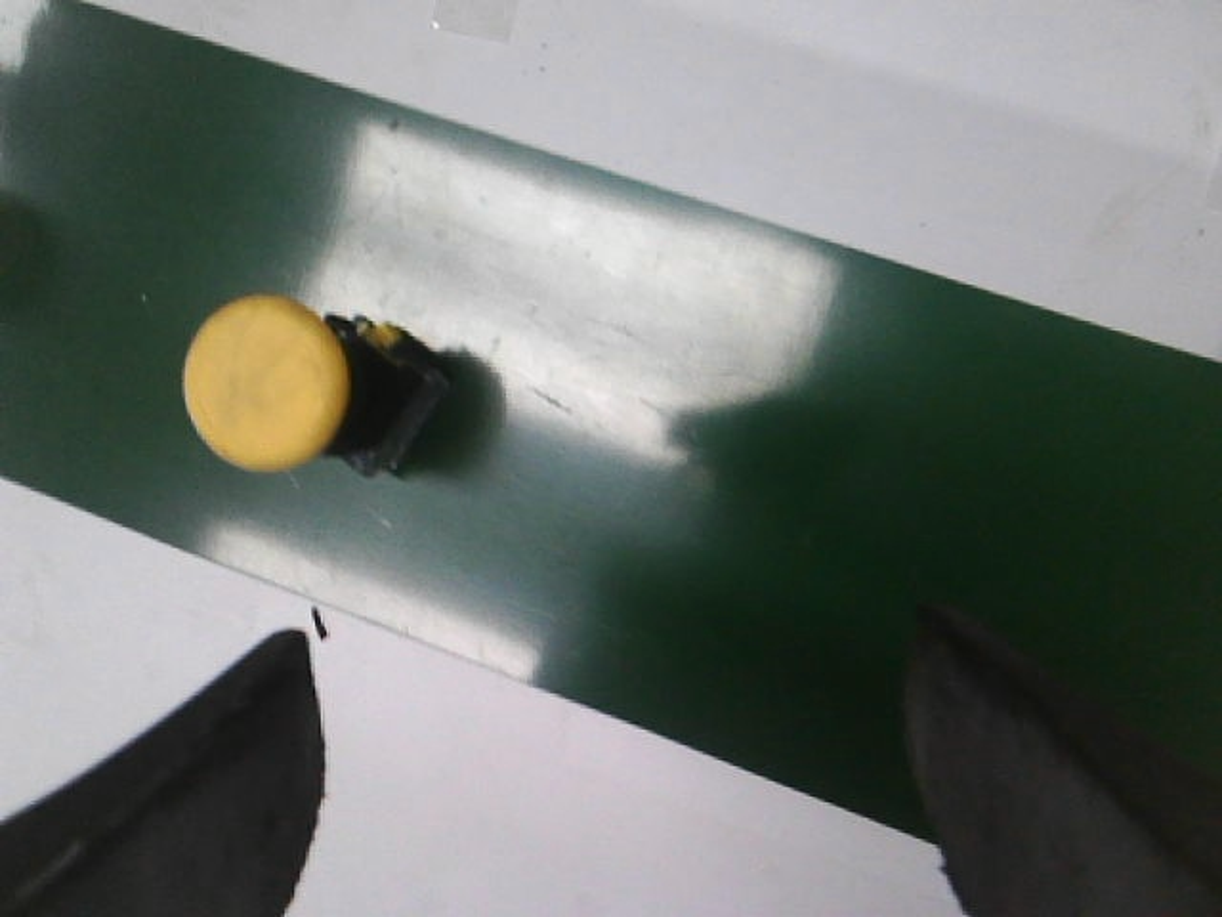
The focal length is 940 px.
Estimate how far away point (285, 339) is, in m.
0.205
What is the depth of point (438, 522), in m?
0.281
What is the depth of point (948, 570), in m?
0.259
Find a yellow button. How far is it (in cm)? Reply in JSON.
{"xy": [264, 373], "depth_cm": 20.6}
